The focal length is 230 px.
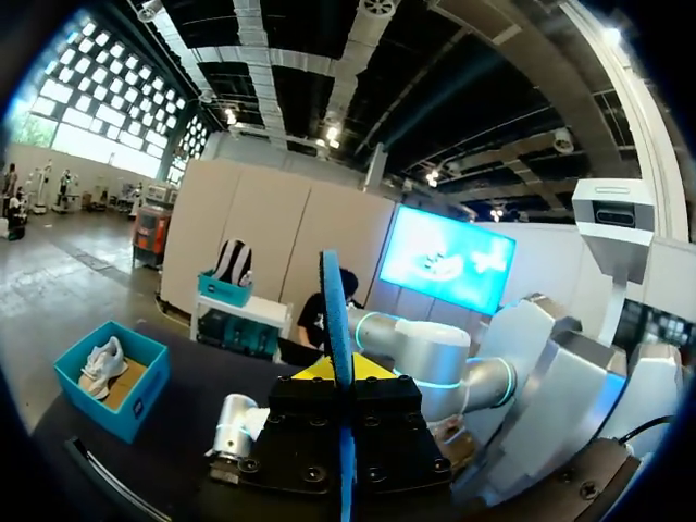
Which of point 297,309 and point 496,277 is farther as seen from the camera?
point 297,309

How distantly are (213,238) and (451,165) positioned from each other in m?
6.228

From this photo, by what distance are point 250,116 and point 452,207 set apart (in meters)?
7.190

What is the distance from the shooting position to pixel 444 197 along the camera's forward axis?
22.502 feet

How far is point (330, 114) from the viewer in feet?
15.491

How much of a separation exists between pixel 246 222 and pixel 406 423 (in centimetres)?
230.2

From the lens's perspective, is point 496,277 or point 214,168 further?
point 214,168

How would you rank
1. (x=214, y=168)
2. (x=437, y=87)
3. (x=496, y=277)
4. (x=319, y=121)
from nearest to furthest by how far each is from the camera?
(x=496, y=277) < (x=214, y=168) < (x=437, y=87) < (x=319, y=121)

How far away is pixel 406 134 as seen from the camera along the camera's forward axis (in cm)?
471.3

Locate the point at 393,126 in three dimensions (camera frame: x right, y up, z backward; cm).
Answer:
(114.1, 340.4, -478.4)

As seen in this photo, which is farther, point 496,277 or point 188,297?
point 188,297

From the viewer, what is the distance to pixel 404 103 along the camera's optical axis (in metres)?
4.028

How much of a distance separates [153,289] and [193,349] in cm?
276.6

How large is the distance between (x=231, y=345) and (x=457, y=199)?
7430 millimetres

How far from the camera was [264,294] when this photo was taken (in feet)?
6.995

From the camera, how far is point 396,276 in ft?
6.232

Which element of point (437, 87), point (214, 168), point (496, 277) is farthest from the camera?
point (437, 87)

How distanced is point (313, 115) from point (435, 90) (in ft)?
11.256

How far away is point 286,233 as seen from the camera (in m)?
2.090

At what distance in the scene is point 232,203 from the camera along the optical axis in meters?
2.065

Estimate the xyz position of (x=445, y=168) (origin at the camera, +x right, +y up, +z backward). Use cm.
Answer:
(291.2, 289.4, -588.2)

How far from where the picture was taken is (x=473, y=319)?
2.458 metres

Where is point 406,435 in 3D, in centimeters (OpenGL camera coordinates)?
(2.0, -5.7, -6.0)
